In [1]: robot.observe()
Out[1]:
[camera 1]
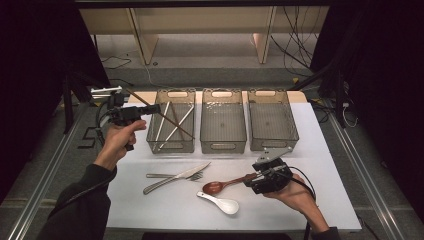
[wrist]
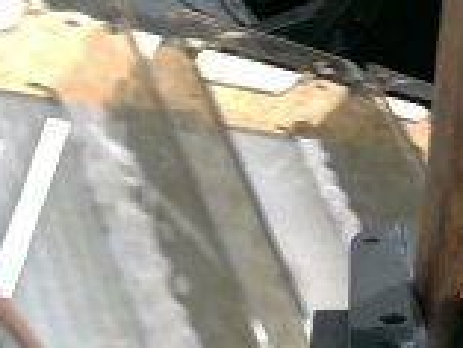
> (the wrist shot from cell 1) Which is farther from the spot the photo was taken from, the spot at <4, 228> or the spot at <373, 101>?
the spot at <373, 101>
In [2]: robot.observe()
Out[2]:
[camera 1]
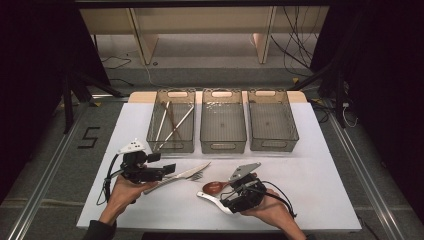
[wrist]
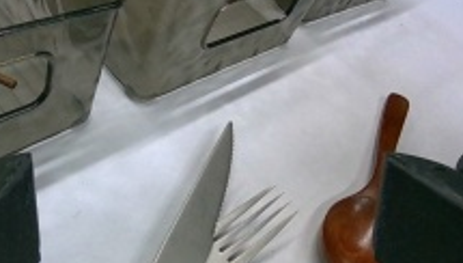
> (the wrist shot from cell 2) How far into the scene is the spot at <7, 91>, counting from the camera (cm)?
around 22.7 centimeters
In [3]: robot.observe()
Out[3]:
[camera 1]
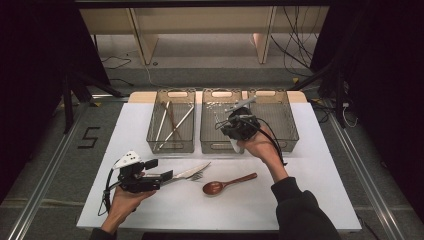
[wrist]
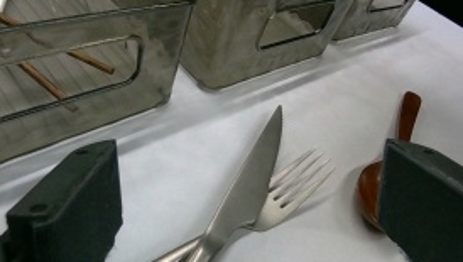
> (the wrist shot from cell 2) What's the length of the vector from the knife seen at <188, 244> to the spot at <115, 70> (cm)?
around 11.2 centimeters
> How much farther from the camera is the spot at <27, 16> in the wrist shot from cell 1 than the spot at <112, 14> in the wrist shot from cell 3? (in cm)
17.7 centimeters
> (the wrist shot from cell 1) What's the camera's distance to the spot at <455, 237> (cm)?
around 7.1 centimeters
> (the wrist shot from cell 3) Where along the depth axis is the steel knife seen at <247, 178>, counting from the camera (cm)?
around 20.7 centimeters
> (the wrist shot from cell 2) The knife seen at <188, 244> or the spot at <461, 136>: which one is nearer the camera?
the knife seen at <188, 244>
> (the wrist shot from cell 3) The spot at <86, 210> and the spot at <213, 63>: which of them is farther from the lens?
the spot at <213, 63>
